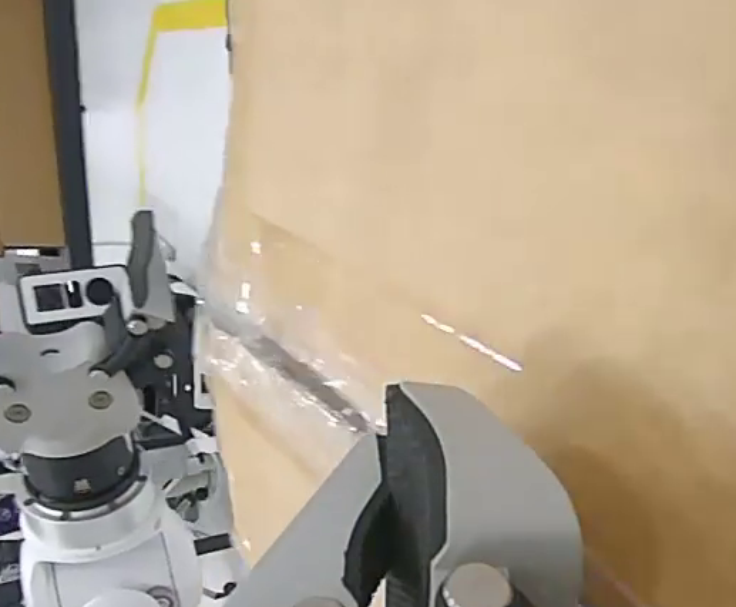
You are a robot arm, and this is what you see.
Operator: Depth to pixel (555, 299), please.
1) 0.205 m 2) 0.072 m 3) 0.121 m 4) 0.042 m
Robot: 3)
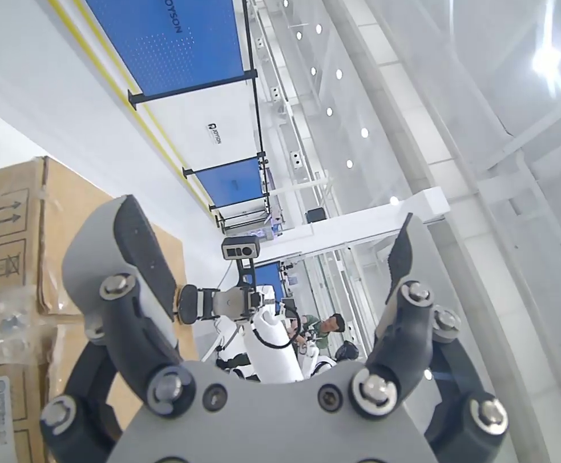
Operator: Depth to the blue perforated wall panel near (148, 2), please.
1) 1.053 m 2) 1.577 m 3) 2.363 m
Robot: 2)
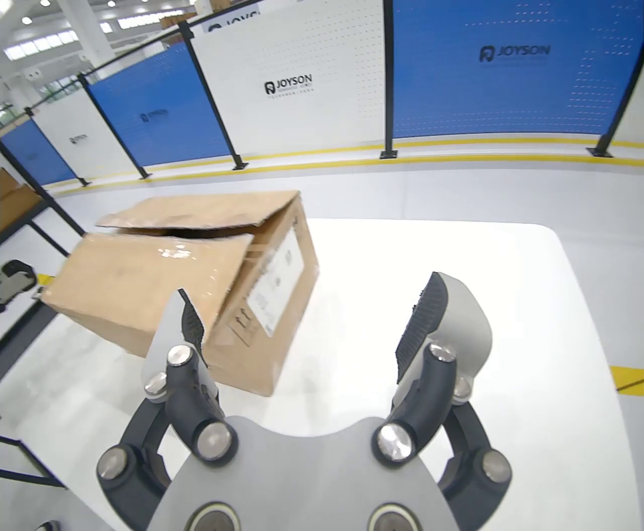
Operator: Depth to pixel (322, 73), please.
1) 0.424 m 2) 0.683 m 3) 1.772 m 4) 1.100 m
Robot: 3)
